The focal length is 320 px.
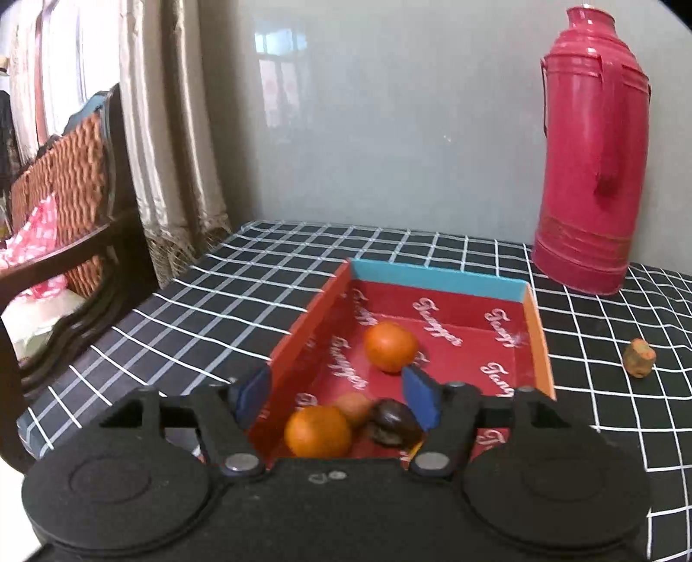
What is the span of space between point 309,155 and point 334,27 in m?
0.239

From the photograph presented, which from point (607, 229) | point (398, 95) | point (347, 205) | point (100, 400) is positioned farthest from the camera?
point (347, 205)

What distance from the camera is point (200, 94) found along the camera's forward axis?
1.517 feet

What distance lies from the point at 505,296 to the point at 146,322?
1.255 ft

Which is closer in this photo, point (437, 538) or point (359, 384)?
point (437, 538)

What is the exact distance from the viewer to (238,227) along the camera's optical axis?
66.2 cm

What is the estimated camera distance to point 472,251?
0.423 m

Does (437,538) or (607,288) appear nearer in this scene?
(437,538)

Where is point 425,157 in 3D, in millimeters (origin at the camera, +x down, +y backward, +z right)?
(-211, -453, 133)

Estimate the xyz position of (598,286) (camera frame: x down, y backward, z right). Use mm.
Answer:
(-9, -299, 318)

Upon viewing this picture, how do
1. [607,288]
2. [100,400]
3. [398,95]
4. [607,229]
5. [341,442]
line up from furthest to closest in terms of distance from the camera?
[398,95], [607,288], [607,229], [100,400], [341,442]

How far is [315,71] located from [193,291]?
40.0 cm

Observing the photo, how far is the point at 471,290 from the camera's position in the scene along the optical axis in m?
0.265

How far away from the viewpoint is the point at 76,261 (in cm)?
46.3

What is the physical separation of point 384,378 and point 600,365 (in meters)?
0.205

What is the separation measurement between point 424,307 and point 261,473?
0.826 ft

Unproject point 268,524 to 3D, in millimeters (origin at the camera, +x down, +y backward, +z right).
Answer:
(39, -43, -12)

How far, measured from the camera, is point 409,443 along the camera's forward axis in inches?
7.04

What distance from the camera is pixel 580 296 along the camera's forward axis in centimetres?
30.6

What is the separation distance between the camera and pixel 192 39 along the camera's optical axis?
39.9 centimetres

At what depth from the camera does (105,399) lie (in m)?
0.229

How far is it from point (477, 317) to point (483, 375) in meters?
0.061

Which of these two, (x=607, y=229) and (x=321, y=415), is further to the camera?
(x=607, y=229)
